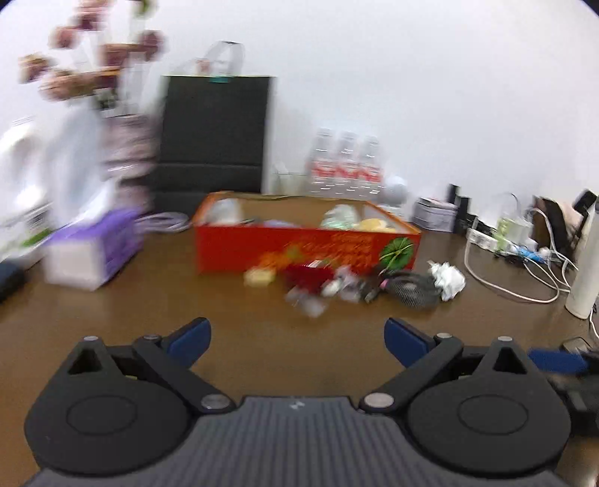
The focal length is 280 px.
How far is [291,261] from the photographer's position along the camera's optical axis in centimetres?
37.1

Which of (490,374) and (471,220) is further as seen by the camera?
(471,220)

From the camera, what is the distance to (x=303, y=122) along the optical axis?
0.64 meters

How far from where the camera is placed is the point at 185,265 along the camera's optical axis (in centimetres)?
37.5

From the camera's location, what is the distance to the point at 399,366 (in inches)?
9.06

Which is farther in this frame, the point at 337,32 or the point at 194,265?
the point at 337,32

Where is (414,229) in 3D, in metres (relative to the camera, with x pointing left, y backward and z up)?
(-0.181, -0.414, 0.035)

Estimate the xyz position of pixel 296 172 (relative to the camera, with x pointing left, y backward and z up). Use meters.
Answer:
(0.006, -0.690, 0.201)

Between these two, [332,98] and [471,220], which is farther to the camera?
[471,220]

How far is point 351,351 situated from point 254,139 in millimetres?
461

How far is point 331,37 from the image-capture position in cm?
56.2

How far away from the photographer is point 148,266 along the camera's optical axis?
35.7 cm

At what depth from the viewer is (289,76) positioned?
1.951 ft

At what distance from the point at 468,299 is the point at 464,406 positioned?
376 millimetres

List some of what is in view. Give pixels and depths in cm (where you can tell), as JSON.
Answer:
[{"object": "red cardboard box", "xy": [300, 251], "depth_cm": 36.7}, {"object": "coiled black cable", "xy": [412, 289]}, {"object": "crumpled white tissue", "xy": [447, 279], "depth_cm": 35.2}]

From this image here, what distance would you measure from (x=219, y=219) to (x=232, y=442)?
42.7cm

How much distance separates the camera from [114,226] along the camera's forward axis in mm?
310

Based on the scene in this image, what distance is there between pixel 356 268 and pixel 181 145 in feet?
1.40
